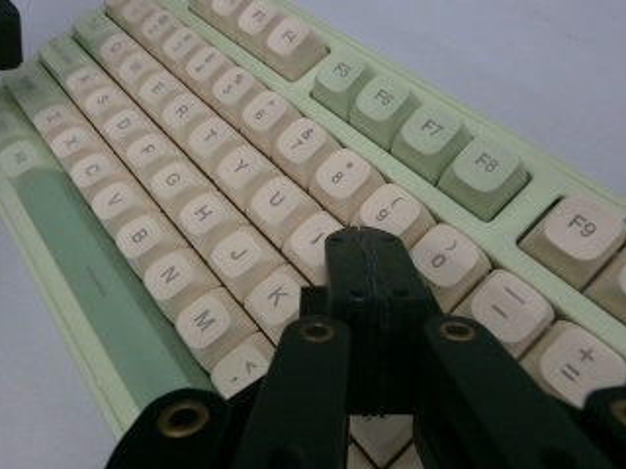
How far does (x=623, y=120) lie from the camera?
0.506ft

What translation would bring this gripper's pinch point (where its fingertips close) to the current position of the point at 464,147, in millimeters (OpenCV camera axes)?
(31, -31, 6)

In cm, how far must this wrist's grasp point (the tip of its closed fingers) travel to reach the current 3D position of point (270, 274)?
2.4

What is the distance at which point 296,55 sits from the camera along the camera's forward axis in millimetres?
151

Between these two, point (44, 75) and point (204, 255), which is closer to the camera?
point (204, 255)

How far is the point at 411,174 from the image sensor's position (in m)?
0.125

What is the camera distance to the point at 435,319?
0.070 metres

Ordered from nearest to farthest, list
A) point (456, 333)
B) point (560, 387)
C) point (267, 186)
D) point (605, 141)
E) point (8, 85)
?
point (456, 333)
point (560, 387)
point (267, 186)
point (605, 141)
point (8, 85)

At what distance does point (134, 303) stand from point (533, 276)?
109 mm

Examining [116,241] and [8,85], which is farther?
[8,85]

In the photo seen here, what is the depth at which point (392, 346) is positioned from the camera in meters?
0.073

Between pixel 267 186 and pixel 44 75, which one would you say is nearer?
pixel 267 186

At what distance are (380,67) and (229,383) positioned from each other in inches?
4.23

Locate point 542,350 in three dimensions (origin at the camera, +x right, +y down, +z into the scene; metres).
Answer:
(0.051, 0.026, 0.093)

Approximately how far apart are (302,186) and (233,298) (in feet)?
0.130

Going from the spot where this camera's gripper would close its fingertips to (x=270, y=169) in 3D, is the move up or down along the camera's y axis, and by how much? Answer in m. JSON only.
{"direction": "up", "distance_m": 0.027}

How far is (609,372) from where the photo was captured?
0.285 ft

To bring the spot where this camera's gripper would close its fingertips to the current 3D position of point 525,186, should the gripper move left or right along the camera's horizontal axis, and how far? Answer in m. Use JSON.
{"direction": "right", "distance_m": 0.048}

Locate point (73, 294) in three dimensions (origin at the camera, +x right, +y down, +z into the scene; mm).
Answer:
(-75, 19, 134)

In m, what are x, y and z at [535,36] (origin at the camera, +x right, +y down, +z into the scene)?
(0.097, -0.087, 0.182)

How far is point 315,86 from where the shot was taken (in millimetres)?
145

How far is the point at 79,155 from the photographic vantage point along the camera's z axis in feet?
0.513

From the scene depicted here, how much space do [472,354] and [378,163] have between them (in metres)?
0.078

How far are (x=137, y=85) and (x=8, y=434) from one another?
132 mm

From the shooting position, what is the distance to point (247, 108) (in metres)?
0.145

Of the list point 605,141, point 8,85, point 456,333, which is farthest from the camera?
point 8,85

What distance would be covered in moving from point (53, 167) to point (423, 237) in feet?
0.454
